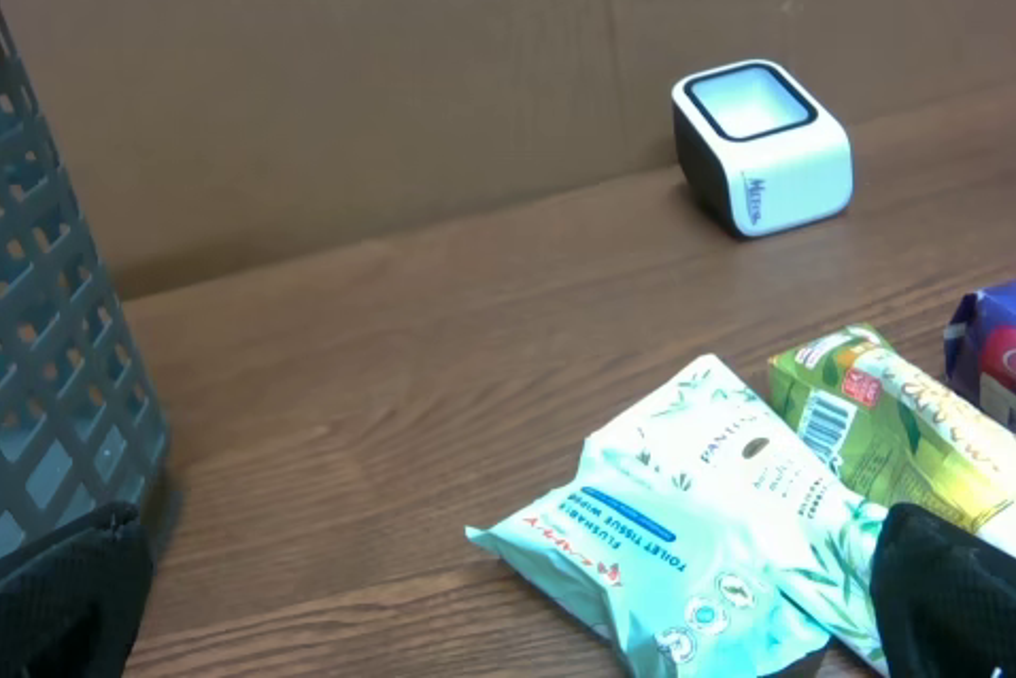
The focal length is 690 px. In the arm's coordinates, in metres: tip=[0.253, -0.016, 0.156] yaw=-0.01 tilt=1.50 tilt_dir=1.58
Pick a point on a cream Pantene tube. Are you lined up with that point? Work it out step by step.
Cream Pantene tube: at (702, 432)
Spot straight below the gripper: below the picture
Gap right in the picture ≈ 0.061 m
Gap up in the picture ≈ 0.161 m
Picture right, in the arm's axes = (cos(yaw), sin(yaw)) = (cos(-0.01), sin(-0.01)) = (1.000, -0.010)
Picture up, in the arm's axes = (-sin(yaw), cos(yaw)) = (0.010, 1.000)
Move = gap right × picture right + gap up × picture up = 0.061 × (1.000, -0.010) + 0.161 × (0.010, 1.000) = (0.063, 0.160) m
Target = tip + move = (0.253, -0.016) + (0.063, 0.160) = (0.316, 0.144) m
Length of the move = √(0.063² + 0.160²) = 0.172 m
Lined up (within 0.02 m)? 0.172 ≥ 0.02, so no
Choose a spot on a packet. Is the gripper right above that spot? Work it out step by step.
Packet: at (902, 436)
Spot straight below the gripper: below the picture
Gap right in the picture ≈ 0.129 m
Gap up in the picture ≈ 0.130 m
Picture right, in the arm's axes = (cos(yaw), sin(yaw)) = (cos(-0.01), sin(-0.01)) = (1.000, -0.010)
Picture up, in the arm's axes = (-sin(yaw), cos(yaw)) = (0.010, 1.000)
Move = gap right × picture right + gap up × picture up = 0.129 × (1.000, -0.010) + 0.130 × (0.010, 1.000) = (0.130, 0.129) m
Target = tip + move = (0.253, -0.016) + (0.130, 0.129) = (0.383, 0.113) m
Length of the move = √(0.130² + 0.129²) = 0.183 m
Lined up (within 0.02 m)? 0.183 ≥ 0.02, so no
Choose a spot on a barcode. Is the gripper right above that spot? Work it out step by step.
Barcode: at (830, 413)
Spot straight below the gripper: below the picture
Gap right in the picture ≈ 0.114 m
Gap up in the picture ≈ 0.159 m
Picture right, in the arm's axes = (cos(yaw), sin(yaw)) = (cos(-0.01), sin(-0.01)) = (1.000, -0.010)
Picture up, in the arm's axes = (-sin(yaw), cos(yaw)) = (0.010, 1.000)
Move = gap right × picture right + gap up × picture up = 0.114 × (1.000, -0.010) + 0.159 × (0.010, 1.000) = (0.116, 0.158) m
Target = tip + move = (0.253, -0.016) + (0.116, 0.158) = (0.369, 0.142) m
Length of the move = √(0.116² + 0.158²) = 0.196 m
Lined up (within 0.02 m)? 0.196 ≥ 0.02, so no
